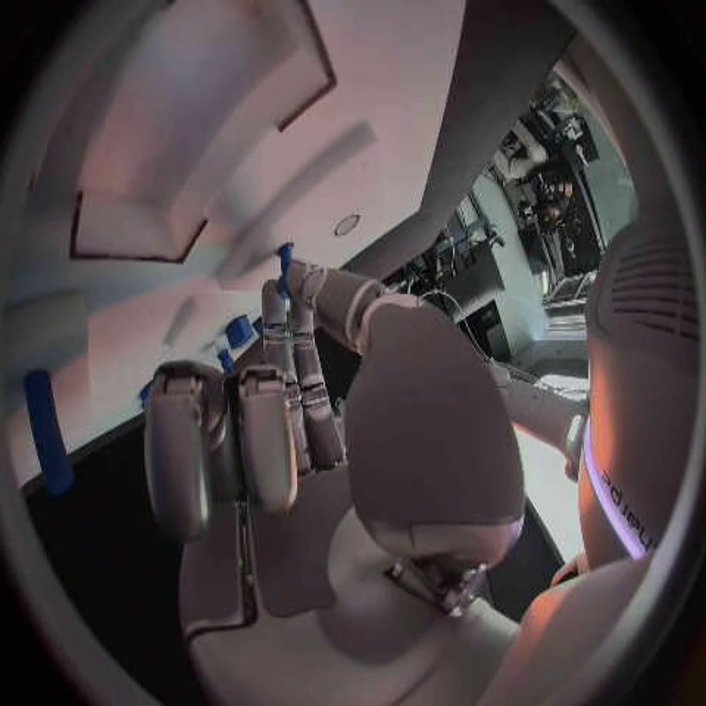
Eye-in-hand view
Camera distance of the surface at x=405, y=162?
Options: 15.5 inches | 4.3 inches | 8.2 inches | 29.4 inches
4.3 inches
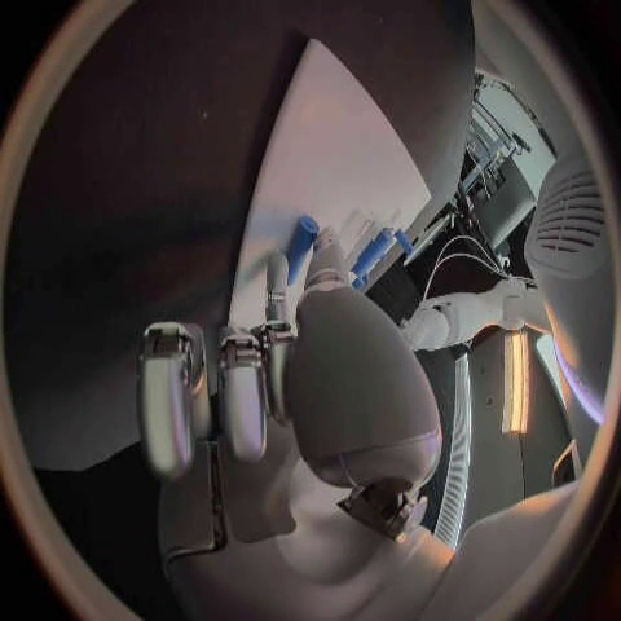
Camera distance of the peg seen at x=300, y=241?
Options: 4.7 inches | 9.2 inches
4.7 inches
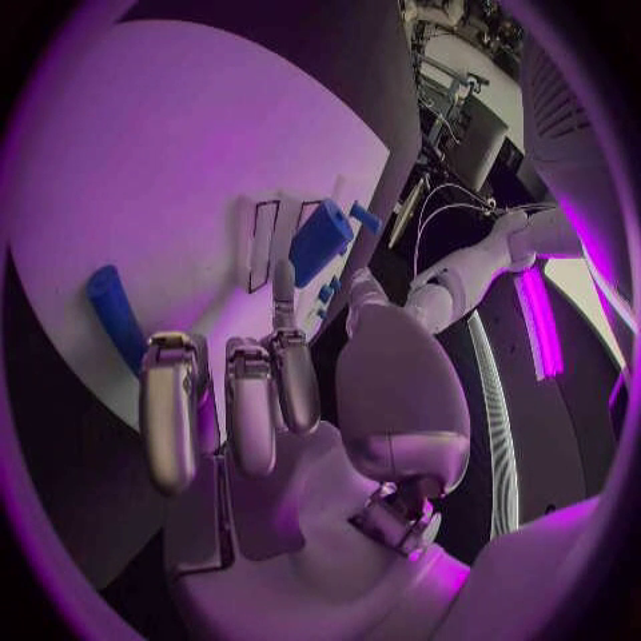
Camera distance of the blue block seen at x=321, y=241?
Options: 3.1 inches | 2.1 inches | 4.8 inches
4.8 inches
